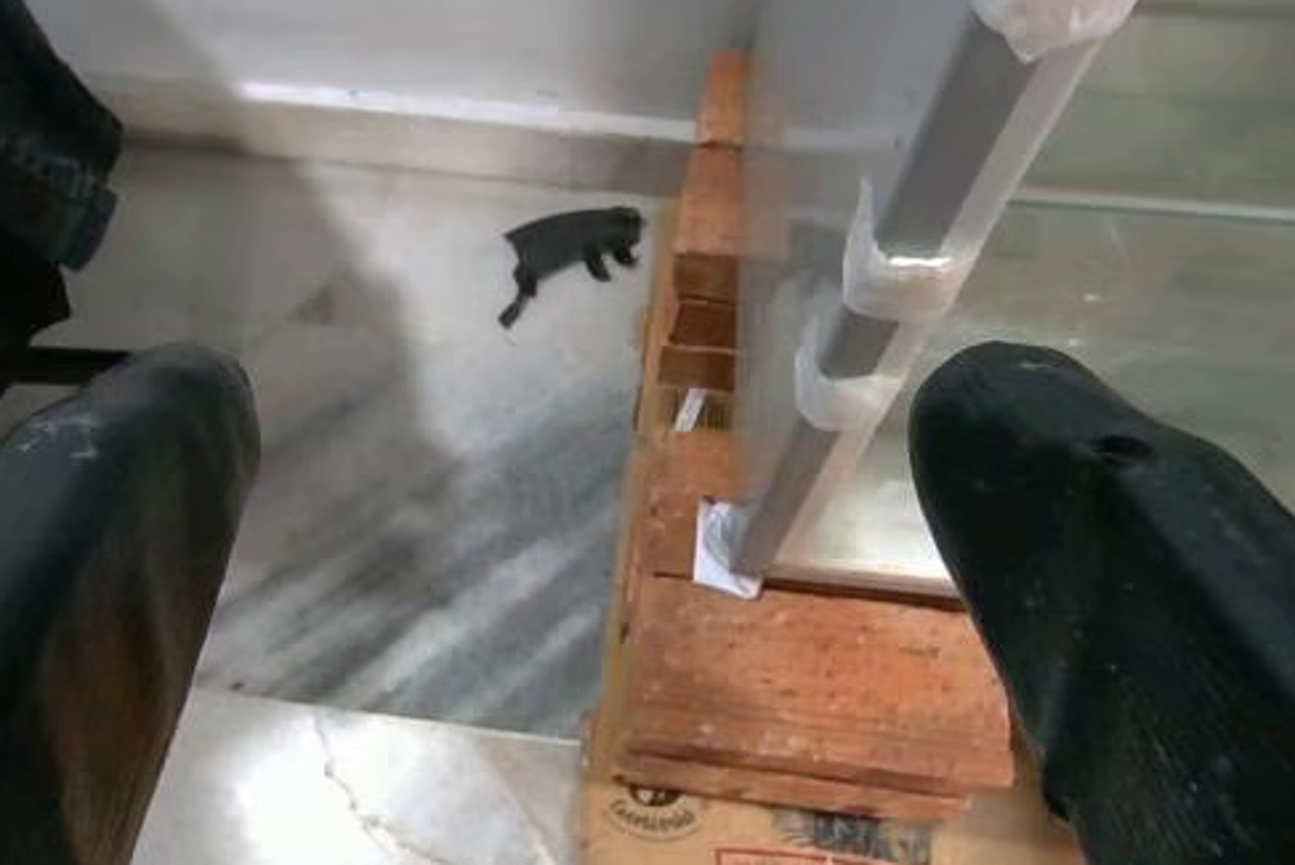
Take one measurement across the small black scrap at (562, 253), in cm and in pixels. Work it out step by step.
Physical size ≈ 12.8 cm
Endpoints: (514, 277), (642, 216)
Apparent size = √((642 − 514)² + (277 − 216)²) = 142 px
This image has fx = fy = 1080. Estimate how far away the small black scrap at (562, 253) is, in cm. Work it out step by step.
Distance = focal length × physical size ÷ apparent size = 1080 × 12.8 ÷ 142 = 97.4 cm
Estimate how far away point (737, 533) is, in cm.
59.2
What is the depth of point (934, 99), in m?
0.265
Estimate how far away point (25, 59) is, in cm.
55.1
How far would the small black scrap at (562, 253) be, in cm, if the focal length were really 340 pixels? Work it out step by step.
Distance = focal length × physical size ÷ apparent size = 340 × 12.8 ÷ 142 = 30.6 cm
